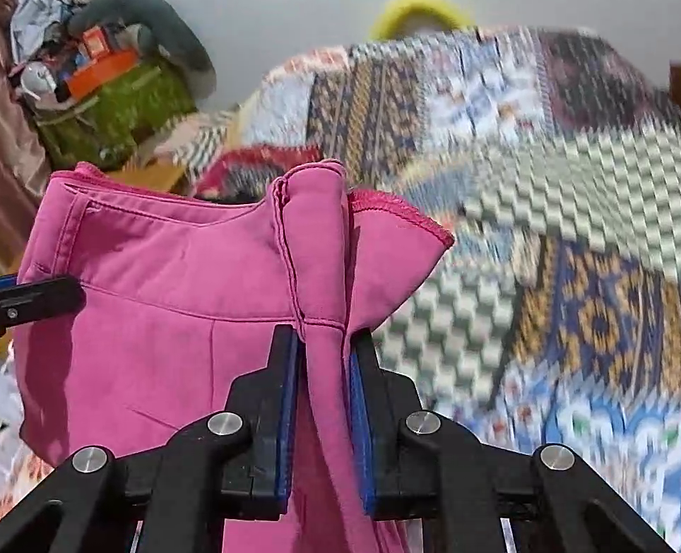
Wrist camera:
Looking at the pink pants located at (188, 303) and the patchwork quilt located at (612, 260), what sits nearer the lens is the pink pants.
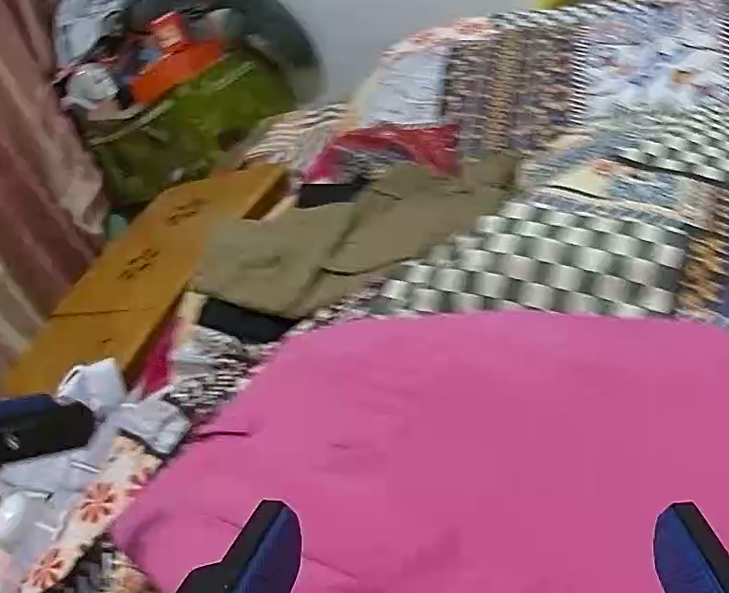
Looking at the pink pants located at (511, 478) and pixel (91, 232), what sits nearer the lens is the pink pants located at (511, 478).
